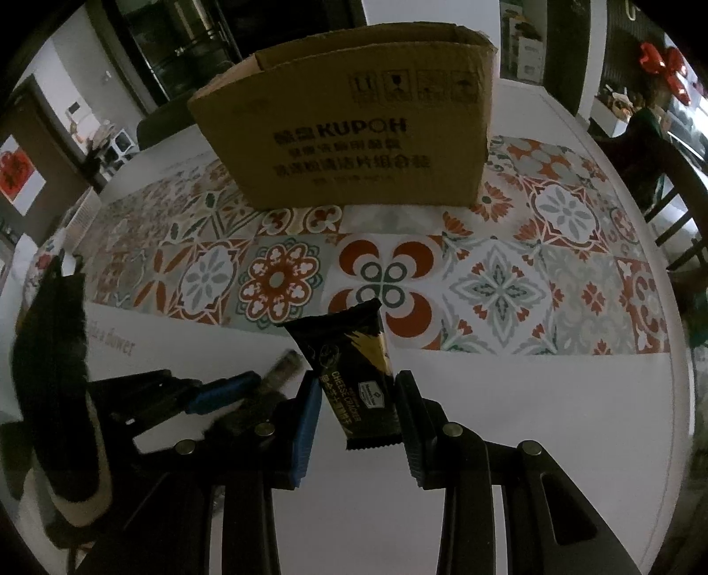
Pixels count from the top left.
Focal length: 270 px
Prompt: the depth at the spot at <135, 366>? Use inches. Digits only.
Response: 9

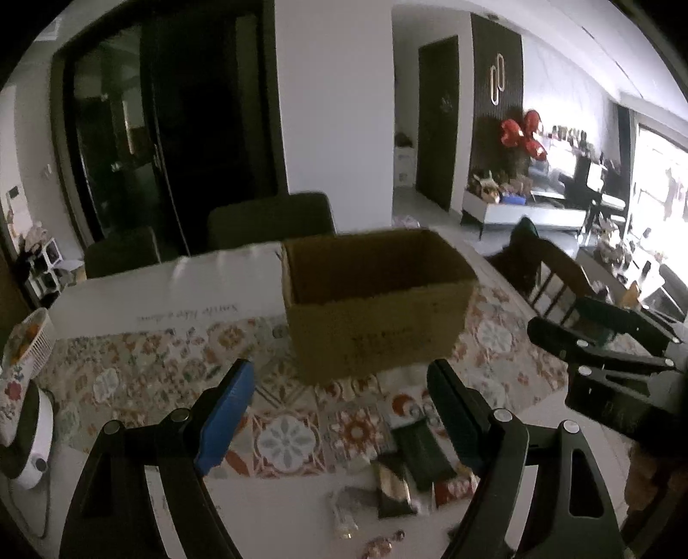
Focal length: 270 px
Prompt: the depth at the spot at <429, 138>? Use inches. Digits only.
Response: 107

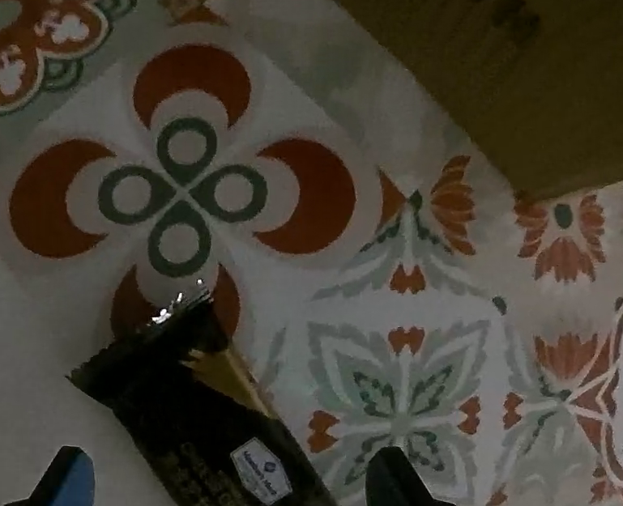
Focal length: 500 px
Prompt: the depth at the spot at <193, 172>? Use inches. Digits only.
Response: 5

